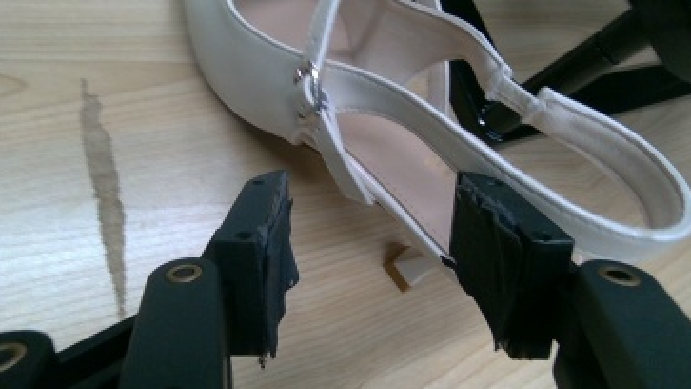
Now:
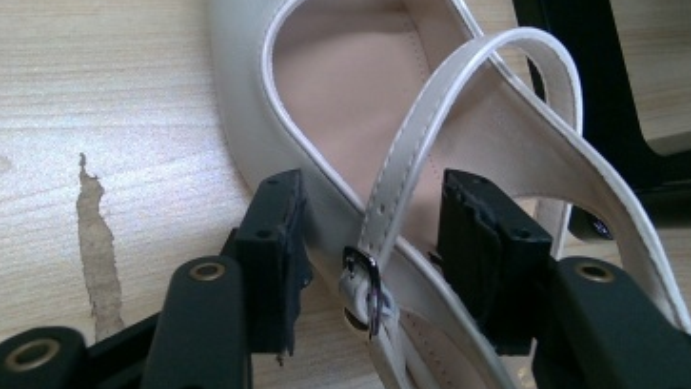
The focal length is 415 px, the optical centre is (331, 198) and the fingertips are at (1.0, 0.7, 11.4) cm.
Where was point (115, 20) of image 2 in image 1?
out of view
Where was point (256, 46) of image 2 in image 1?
out of view
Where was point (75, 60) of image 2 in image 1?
[76, 15]
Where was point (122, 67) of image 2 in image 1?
[113, 22]
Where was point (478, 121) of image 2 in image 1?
[379, 37]
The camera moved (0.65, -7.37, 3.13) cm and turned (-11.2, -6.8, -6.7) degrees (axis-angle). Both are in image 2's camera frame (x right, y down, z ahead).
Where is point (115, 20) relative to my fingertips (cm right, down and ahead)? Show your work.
Same point in image 1: out of view, so can't triangulate
Depth by eye ~ 13.2 cm
Right of the camera = (x - centre x) * depth / focal length = (115 - 331) * 13.2 / 415 = -6.9 cm
Down from the camera = (y - centre y) * depth / focal length = (20 - 198) * 13.2 / 415 = -5.7 cm
From the fingertips = (right, down, depth) - fingertips = (-6.9, -5.7, 13.2) - (1.0, 0.7, 11.4) = (-7.9, -6.4, 1.8) cm
Between the fingers? no
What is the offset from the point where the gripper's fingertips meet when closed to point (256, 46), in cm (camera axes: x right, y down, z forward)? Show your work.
Same point in image 1: out of view, so can't triangulate
Depth by eye ~ 10.2 cm
Right of the camera = (x - centre x) * depth / focal length = (256 - 331) * 10.2 / 415 = -1.8 cm
Down from the camera = (y - centre y) * depth / focal length = (46 - 198) * 10.2 / 415 = -3.7 cm
From the fingertips = (right, down, depth) - fingertips = (-1.8, -3.7, 10.2) - (1.0, 0.7, 11.4) = (-2.8, -4.4, -1.2) cm
Between the fingers? no
